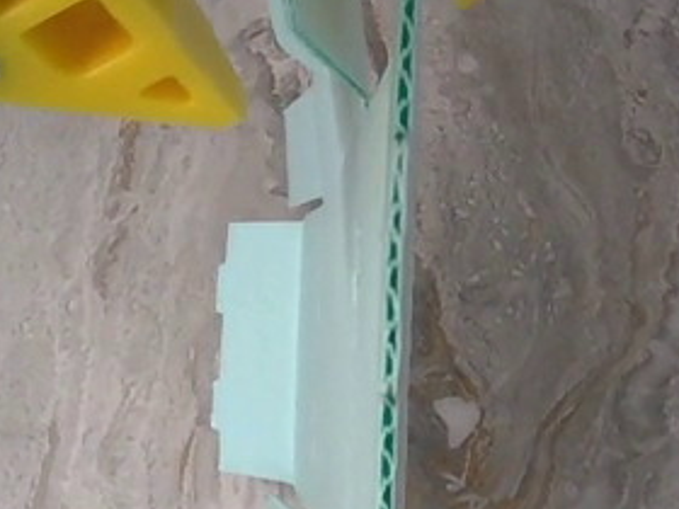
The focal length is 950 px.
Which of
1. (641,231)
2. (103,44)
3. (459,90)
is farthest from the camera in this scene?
(459,90)

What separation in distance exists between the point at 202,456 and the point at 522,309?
150 millimetres

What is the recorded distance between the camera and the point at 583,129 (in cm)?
45.0

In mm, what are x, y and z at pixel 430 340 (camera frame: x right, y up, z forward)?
(39, -37, 404)

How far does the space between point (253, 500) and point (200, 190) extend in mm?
147

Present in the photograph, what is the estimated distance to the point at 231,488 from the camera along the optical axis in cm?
37.9

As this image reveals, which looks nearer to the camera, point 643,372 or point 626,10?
point 643,372

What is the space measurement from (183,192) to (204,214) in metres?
0.02

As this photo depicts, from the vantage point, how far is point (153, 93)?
13.0cm

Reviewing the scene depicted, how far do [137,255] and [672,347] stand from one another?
0.24 m

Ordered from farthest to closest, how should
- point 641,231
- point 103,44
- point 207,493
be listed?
point 641,231, point 207,493, point 103,44

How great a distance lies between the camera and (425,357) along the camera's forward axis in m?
0.40

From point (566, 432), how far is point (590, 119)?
0.15 meters

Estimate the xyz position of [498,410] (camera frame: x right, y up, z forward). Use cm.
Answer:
(6.6, -6.5, 39.0)

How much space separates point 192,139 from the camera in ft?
1.49

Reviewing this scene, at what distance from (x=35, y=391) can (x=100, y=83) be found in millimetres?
304

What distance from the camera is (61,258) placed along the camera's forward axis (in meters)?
0.43

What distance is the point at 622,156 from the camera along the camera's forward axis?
0.44 metres

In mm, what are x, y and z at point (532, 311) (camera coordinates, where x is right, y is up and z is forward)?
(84, -25, 409)

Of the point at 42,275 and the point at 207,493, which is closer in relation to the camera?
the point at 207,493

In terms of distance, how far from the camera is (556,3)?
48.4 centimetres

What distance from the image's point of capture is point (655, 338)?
401mm

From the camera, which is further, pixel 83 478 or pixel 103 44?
pixel 83 478
